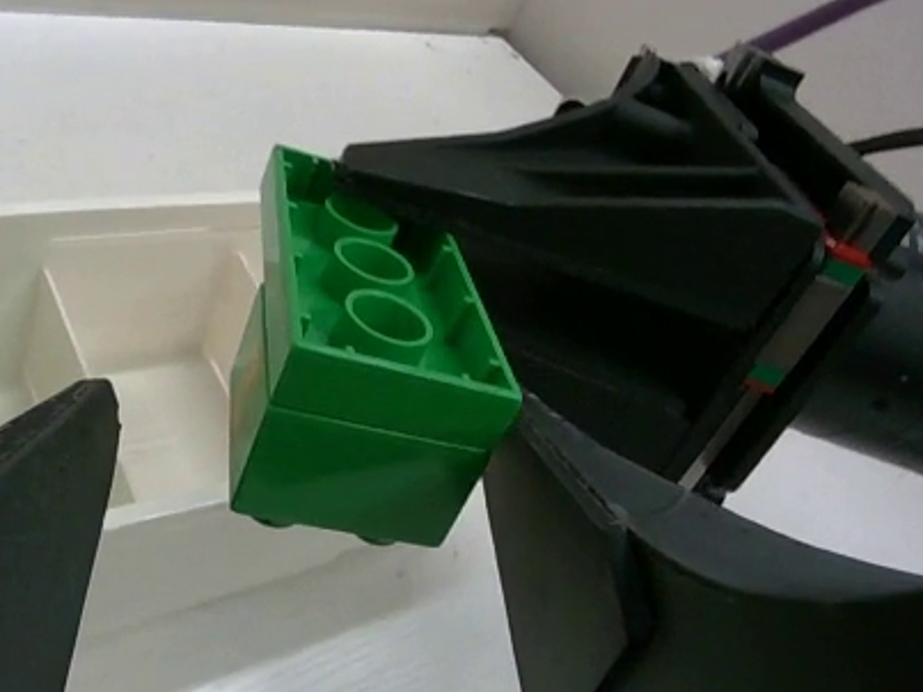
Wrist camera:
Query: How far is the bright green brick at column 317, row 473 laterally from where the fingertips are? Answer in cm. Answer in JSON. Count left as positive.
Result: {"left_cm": -0.2}
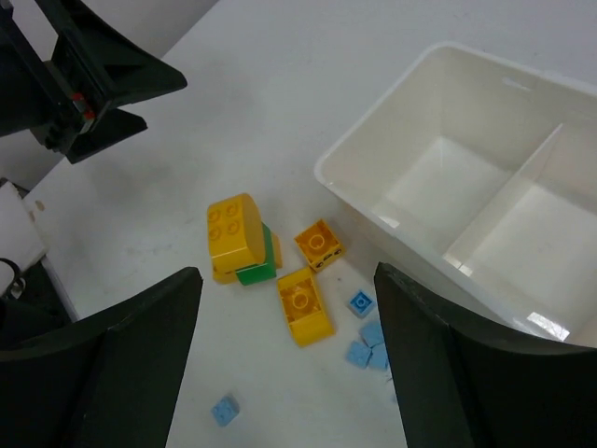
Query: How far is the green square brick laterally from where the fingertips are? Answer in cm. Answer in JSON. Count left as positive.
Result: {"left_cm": 3.0}
